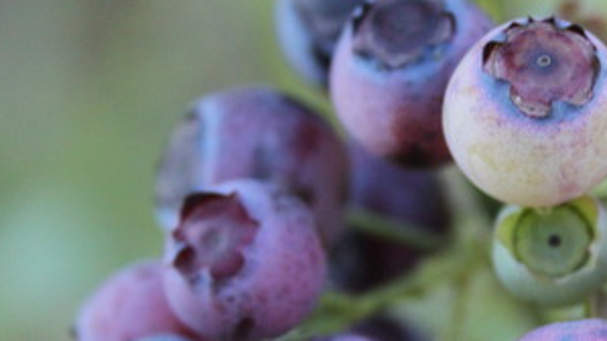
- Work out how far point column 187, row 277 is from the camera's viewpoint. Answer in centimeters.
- 15.0 cm.
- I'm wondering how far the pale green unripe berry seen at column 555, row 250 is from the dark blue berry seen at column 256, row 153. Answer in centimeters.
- 3.0 cm.
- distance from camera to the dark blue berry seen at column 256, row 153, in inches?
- 6.3 in.
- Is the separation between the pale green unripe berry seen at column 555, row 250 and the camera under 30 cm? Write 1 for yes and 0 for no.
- 1
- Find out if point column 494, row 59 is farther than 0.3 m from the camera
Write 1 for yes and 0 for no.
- 0
